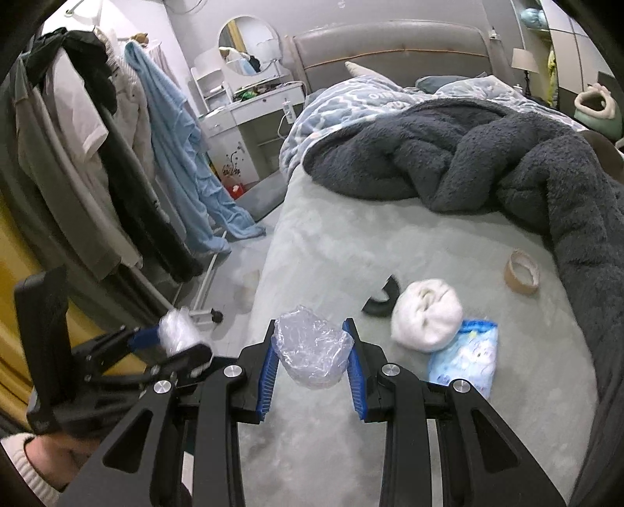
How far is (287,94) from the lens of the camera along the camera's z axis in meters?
1.226

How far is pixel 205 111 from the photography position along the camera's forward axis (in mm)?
1420

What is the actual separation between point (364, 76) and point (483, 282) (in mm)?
1210

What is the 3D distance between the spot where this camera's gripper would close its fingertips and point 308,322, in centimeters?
2.2

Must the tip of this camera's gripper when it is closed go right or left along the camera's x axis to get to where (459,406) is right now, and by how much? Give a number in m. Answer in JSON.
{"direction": "right", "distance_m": 0.043}

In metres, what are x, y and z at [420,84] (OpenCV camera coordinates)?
(0.729, -1.201, 1.144)

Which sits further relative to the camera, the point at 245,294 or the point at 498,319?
the point at 245,294

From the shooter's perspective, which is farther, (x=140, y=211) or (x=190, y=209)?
(x=190, y=209)

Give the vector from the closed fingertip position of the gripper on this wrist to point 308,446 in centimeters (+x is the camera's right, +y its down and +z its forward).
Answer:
(-0.4, 12.0, 2.9)

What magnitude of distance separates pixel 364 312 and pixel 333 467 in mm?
159

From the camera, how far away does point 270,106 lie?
1.270 meters

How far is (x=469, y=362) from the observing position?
157 millimetres

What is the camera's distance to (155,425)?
43 mm

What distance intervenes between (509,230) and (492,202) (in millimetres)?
53

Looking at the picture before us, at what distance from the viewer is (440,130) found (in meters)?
0.307

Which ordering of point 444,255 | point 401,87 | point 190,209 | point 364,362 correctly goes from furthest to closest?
point 401,87
point 190,209
point 444,255
point 364,362

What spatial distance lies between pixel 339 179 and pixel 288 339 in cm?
35.6

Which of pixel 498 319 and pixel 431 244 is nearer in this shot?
pixel 498 319

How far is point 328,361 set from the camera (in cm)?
9.3

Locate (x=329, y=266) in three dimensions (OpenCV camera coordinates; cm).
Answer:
(2.3, 0.5, 31.1)

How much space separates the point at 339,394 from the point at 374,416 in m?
0.144

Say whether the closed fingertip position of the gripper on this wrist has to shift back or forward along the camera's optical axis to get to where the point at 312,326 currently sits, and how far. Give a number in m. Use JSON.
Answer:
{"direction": "back", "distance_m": 0.021}

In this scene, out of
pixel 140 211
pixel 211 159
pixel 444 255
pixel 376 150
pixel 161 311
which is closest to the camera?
pixel 444 255

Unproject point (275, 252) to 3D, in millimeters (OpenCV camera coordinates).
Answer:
(-60, -17, 392)

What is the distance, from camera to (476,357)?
157mm

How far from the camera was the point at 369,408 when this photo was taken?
0.061m

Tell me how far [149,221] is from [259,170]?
1.254 meters
